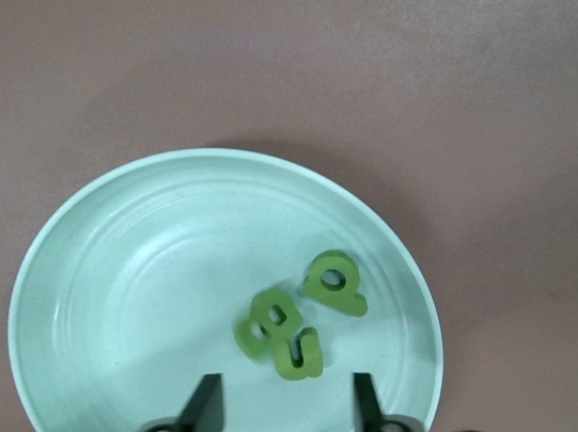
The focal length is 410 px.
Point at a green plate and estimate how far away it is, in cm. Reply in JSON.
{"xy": [109, 304], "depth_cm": 20.8}
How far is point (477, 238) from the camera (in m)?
0.200
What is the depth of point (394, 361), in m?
0.201
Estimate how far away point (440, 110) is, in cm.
18.7
